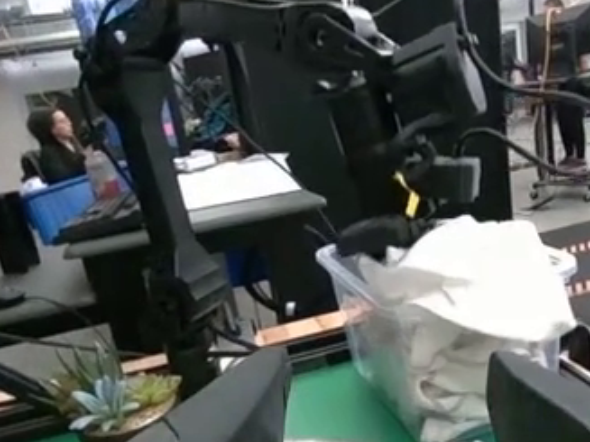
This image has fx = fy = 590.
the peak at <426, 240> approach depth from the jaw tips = 373 mm
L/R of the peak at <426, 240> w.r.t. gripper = right
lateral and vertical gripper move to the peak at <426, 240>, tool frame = right 66 mm, then down 93 mm
